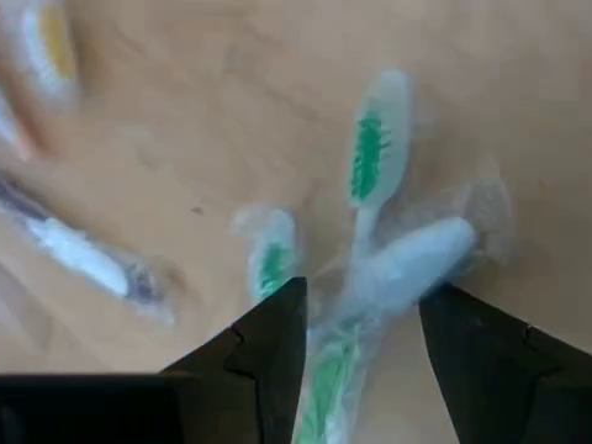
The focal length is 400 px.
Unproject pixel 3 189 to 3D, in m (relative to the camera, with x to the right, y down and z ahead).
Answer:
(-0.138, -0.015, 0.197)

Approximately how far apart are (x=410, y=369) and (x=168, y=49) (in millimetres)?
123

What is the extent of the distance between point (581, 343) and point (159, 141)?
13.8 cm

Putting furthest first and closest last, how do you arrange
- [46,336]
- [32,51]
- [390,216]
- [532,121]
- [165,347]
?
1. [46,336]
2. [165,347]
3. [32,51]
4. [390,216]
5. [532,121]

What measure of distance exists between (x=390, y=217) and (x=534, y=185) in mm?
35

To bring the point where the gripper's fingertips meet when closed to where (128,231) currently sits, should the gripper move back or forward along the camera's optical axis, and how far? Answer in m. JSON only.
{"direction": "forward", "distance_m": 0.054}

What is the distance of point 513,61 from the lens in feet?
0.271

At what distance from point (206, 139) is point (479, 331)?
98 millimetres

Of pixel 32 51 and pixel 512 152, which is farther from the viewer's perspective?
pixel 32 51

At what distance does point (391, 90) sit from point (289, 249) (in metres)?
0.055

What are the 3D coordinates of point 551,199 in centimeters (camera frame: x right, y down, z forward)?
(5.7, -0.5, 8.5)

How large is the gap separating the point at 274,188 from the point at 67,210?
0.361 feet

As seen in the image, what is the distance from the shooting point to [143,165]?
149mm

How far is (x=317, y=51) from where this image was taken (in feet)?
0.344

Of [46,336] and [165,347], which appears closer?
[165,347]

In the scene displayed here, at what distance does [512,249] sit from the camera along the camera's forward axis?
0.091m

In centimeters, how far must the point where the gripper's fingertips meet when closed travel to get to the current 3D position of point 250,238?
4.2

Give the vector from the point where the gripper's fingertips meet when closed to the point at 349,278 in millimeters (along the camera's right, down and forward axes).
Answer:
(-3, -3, 5)

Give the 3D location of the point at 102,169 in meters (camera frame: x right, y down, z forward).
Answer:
(-0.075, -0.020, 0.161)

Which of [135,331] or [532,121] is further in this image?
[135,331]

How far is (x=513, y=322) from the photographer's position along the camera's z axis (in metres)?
0.073

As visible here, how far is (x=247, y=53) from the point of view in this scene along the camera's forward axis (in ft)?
0.379

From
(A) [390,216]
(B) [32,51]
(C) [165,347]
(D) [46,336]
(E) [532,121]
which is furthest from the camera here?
(D) [46,336]

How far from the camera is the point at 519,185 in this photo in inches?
3.44

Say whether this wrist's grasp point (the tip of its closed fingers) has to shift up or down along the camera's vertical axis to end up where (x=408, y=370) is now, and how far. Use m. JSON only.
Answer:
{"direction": "down", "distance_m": 0.024}

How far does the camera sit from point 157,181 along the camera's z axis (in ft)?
0.483

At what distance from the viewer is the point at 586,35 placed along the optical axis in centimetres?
7.5
